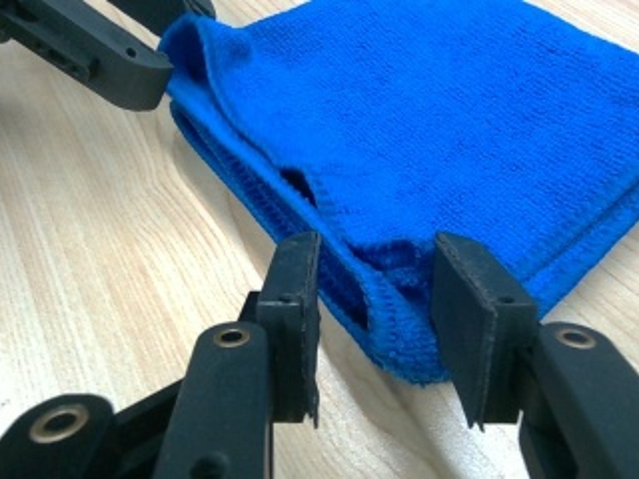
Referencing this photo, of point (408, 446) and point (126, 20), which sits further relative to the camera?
point (126, 20)

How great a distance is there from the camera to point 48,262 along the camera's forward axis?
0.524 ft

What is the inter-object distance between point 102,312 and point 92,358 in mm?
15

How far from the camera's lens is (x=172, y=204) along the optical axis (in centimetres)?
16.8

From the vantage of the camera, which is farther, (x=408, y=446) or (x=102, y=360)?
(x=102, y=360)

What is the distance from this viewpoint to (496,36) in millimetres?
163

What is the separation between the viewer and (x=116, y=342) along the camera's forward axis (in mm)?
140

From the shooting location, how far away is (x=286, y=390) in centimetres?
7.2

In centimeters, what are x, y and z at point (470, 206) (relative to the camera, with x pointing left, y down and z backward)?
(-4.9, -1.1, -13.8)

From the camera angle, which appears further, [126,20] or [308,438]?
[126,20]

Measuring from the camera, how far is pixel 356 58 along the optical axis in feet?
0.553

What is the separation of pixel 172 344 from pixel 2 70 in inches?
7.34

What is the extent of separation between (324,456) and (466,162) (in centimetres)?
10.2

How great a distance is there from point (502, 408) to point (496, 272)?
23 millimetres

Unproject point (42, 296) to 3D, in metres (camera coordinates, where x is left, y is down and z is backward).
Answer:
(0.095, 0.020, -0.152)

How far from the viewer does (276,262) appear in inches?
3.28

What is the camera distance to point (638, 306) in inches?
5.01
